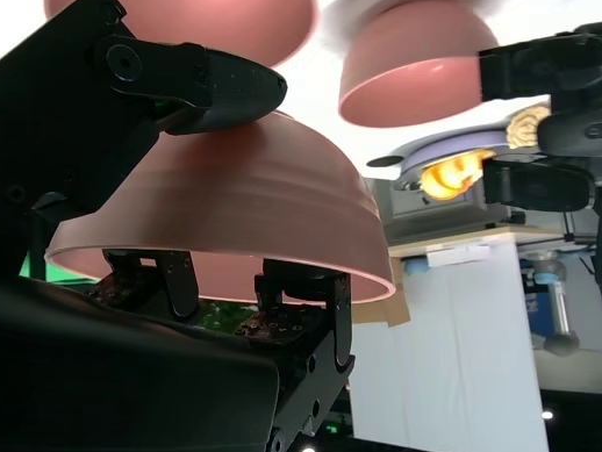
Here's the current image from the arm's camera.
Which is at a greater distance from the camera, the spot at pixel (22, 108) or the spot at pixel (147, 301)?
(1) the spot at pixel (22, 108)
(2) the spot at pixel (147, 301)
=> (2) the spot at pixel (147, 301)
Is the spot at pixel (236, 159) more remote from the camera than the spot at pixel (259, 380)?
(1) No
(2) Yes
=> (2) Yes
Estimate the camera's range to the spot at pixel (425, 83).
(1) 143.4 centimetres
(2) 290.7 centimetres
(3) 70.7 centimetres
(4) 34.9 centimetres
=> (4) 34.9 centimetres
Let me know the depth of the spot at pixel (72, 427).
(1) 6.0 centimetres
(2) 4.1 centimetres
=> (1) 6.0 centimetres
What's the as-the-crow-flies distance from the spot at pixel (147, 301) to the spot at pixel (556, 77)?
(1) 19.0 centimetres
(2) 10.8 centimetres
(3) 33.6 centimetres
=> (1) 19.0 centimetres
Need depth of the spot at pixel (556, 77) from the camera.
(1) 19.9 centimetres
(2) 11.0 centimetres
=> (1) 19.9 centimetres
